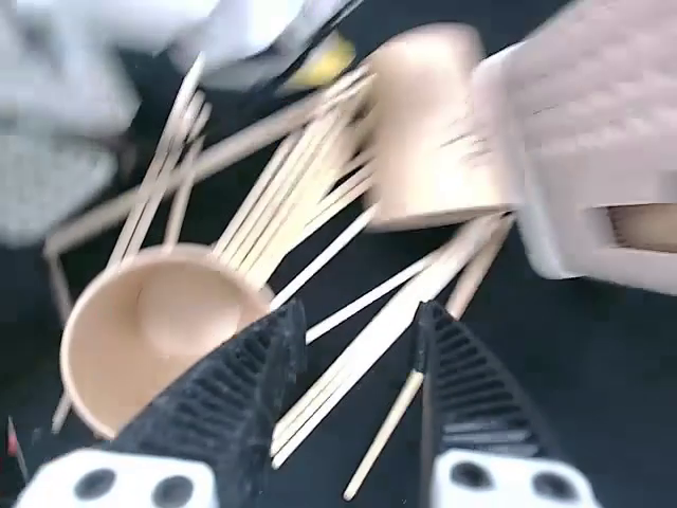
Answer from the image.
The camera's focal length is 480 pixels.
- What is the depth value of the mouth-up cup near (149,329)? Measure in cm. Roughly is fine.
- 26 cm
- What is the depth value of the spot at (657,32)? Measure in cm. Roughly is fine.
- 18 cm
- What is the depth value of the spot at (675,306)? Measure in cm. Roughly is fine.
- 31 cm
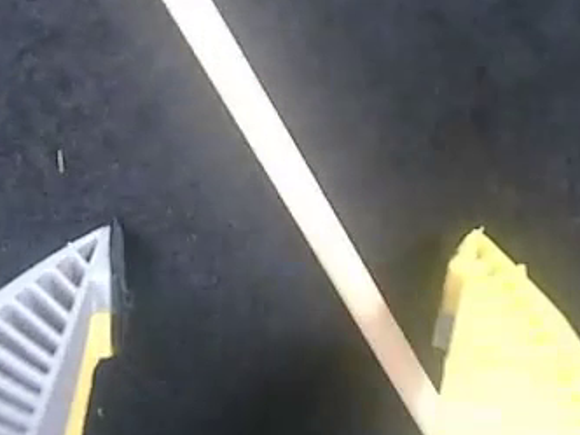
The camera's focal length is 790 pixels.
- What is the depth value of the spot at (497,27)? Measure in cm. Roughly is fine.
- 12 cm
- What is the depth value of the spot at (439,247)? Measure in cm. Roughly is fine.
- 13 cm
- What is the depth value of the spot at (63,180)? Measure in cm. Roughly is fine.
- 11 cm
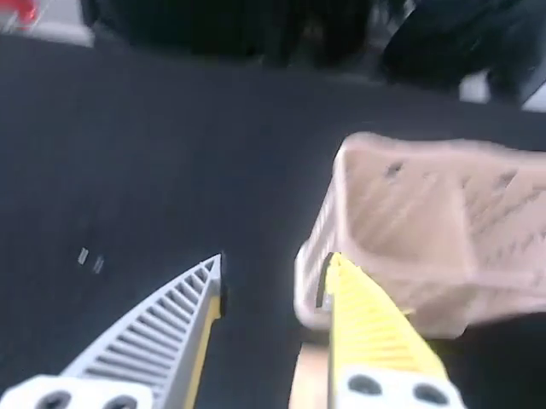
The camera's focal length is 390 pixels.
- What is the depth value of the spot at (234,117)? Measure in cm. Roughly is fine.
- 41 cm
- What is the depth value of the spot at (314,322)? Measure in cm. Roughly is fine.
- 31 cm
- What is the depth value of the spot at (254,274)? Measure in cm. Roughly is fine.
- 32 cm
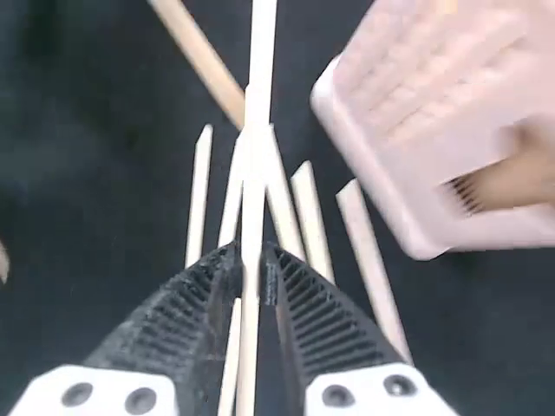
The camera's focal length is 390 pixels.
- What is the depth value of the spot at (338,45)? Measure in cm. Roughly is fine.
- 27 cm
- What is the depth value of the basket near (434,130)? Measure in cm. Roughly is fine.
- 18 cm
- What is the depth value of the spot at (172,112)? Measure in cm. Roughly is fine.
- 25 cm
